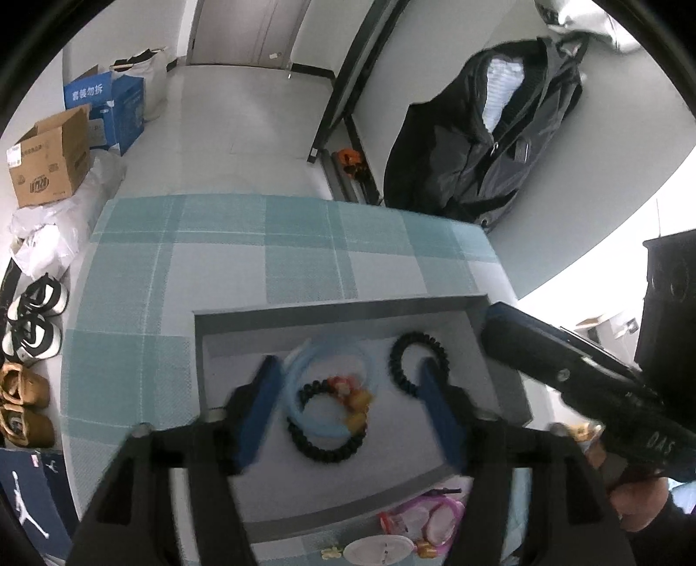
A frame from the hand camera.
**How far is point <222, 379> from me, looking through this camera?**
Around 5.6 inches.

**If you measured straight from point <349, 345> to point <222, 379> with a ruler, what would you get?**
About 3.4 inches, straight-line.

**Need the closer of point <152, 334> and point <270, 276> to the camera.**
Point <152, 334> is closest.

**Can you tell how far point <293, 344> is from the camera?**
Estimated at 6.2 inches.

